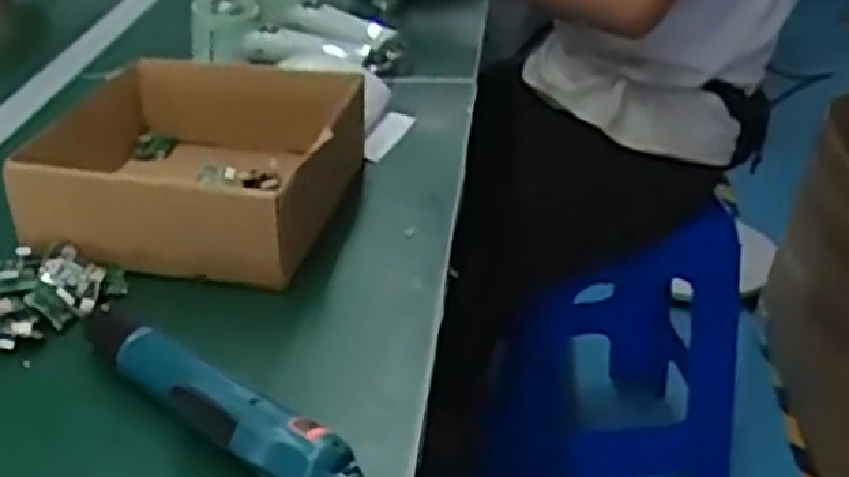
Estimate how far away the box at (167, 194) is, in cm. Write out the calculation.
Opposite edges: (10, 155), (350, 185)
True size: about 24.1 cm
Size in the image = sqrt((350 - 10)^2 + (185 - 155)^2) = 341 px
Focal length: about 990 px
Distance from the camera = focal length * true size / size in the image = 990 * 24.1 / 341 = 70.0 cm
